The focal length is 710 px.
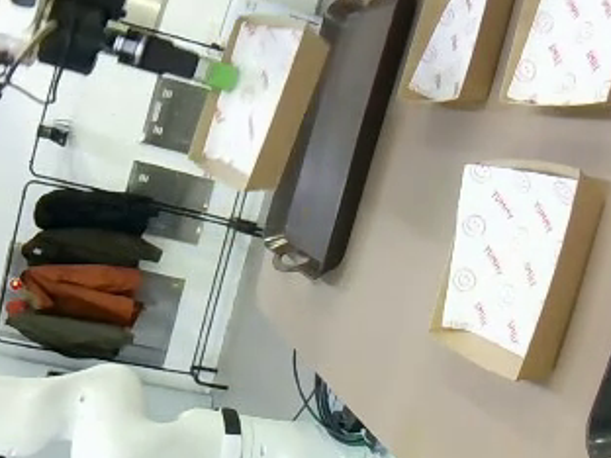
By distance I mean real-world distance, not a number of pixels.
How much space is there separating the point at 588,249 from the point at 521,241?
2.50 inches

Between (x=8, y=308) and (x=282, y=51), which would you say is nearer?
(x=282, y=51)

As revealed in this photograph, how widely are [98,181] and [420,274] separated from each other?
3.753 m

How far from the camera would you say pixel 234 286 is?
4453 millimetres

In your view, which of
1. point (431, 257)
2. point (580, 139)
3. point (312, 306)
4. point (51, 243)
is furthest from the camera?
point (51, 243)

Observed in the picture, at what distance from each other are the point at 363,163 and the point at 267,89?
0.259m

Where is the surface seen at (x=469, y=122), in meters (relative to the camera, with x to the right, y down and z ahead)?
(0.149, -0.100, 0.639)

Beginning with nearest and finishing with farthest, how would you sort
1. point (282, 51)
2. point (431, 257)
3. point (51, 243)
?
point (282, 51), point (431, 257), point (51, 243)

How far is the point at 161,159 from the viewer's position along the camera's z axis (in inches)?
166.71

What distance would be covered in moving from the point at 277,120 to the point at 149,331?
395.3cm

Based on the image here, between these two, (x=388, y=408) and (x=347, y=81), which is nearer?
(x=388, y=408)

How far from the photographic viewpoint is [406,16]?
810 millimetres

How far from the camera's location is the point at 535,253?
481 millimetres

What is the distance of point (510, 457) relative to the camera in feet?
1.524

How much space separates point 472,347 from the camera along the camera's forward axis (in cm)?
51.6

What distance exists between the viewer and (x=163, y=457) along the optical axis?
0.896 m

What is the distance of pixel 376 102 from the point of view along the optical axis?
2.664ft

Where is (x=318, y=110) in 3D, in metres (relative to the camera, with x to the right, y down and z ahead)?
(0.019, -0.176, 1.045)

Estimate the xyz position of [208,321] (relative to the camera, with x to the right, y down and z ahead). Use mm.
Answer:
(-612, 581, 4426)

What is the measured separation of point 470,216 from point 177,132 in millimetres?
3851

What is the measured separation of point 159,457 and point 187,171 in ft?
11.462

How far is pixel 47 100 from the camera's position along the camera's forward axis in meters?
3.984

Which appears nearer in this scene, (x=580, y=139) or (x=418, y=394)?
(x=580, y=139)
